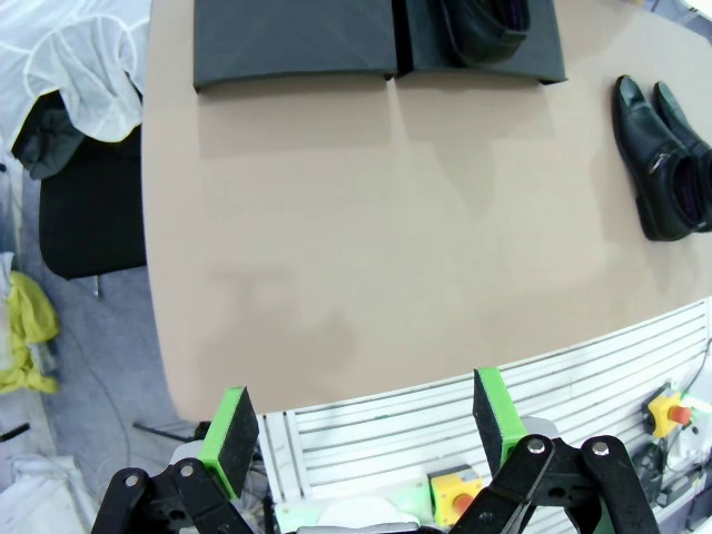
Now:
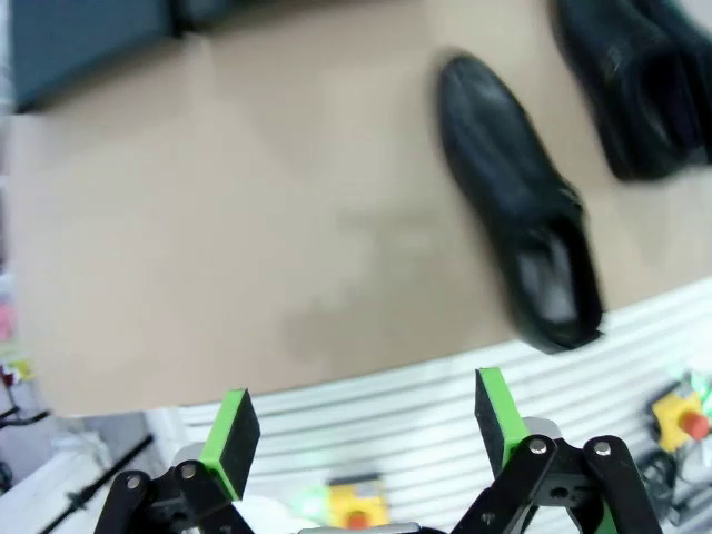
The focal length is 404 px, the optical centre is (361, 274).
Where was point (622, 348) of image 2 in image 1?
[630, 360]
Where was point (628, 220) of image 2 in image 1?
[650, 263]
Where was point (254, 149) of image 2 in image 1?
[442, 187]
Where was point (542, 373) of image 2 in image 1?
[579, 378]
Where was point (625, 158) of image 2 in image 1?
[655, 223]
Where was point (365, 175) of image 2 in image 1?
[516, 219]
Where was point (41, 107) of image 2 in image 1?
[207, 94]
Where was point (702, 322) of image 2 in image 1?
[677, 343]
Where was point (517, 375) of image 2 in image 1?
[562, 379]
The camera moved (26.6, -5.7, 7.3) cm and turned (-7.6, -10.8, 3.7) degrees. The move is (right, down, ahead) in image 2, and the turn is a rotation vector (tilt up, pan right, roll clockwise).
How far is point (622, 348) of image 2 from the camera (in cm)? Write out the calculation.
Match in image 1: (630, 360)
Lens distortion: too large to triangulate
Depth ≈ 48.7 cm
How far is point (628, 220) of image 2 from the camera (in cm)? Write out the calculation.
Match in image 1: (650, 263)
Lens distortion: too large to triangulate
Depth ≈ 34.0 cm
